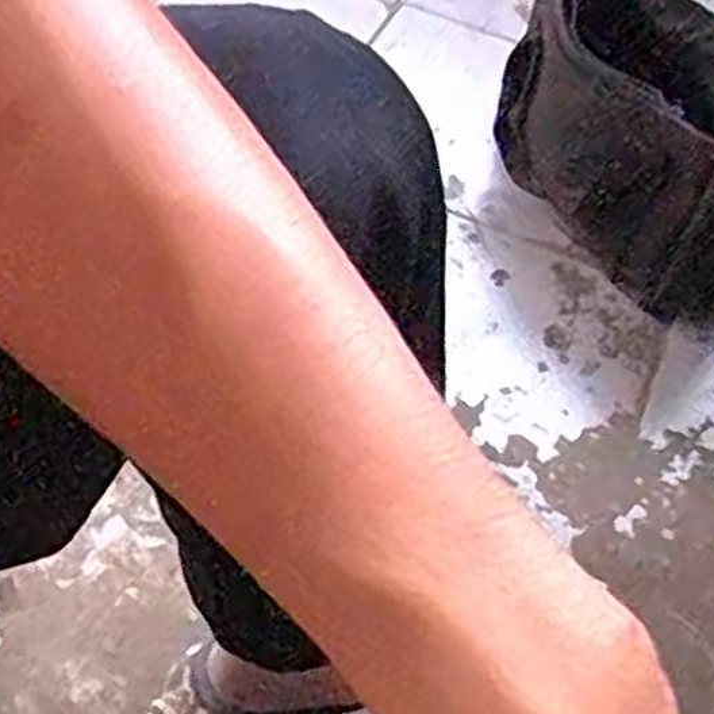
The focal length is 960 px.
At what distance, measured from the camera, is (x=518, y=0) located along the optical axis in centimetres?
110.8

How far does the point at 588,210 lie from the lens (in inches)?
35.95

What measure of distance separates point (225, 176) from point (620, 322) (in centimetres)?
70.5

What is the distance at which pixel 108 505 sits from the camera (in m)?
0.715

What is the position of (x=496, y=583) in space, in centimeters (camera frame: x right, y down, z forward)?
(2.4, 3.9, 16.8)

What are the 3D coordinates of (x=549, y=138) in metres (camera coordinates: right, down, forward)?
(0.181, -0.206, 0.897)

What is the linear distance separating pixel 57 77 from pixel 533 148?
78.2 centimetres

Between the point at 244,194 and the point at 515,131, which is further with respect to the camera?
the point at 515,131

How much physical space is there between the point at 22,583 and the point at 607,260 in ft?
1.933

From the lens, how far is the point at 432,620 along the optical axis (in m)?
0.162

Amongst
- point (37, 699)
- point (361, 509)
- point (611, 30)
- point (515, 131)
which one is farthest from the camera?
point (515, 131)

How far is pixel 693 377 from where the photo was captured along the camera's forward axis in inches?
32.00

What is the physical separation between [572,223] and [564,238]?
0.064ft

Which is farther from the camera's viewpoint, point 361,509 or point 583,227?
point 583,227

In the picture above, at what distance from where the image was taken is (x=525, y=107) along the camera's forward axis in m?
0.894

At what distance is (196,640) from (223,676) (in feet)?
0.102

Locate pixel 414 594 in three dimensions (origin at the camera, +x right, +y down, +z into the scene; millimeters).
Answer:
(10, 40, 163)

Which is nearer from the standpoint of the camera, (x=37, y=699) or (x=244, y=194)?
(x=244, y=194)

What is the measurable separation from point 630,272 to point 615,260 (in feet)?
0.062

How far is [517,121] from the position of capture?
0.914 m

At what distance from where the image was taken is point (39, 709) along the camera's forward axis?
63.2 cm

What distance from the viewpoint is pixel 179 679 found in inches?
25.26

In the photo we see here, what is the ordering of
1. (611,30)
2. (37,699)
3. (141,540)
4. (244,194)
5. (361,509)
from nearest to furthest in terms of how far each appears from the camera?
(361,509) < (244,194) < (37,699) < (141,540) < (611,30)
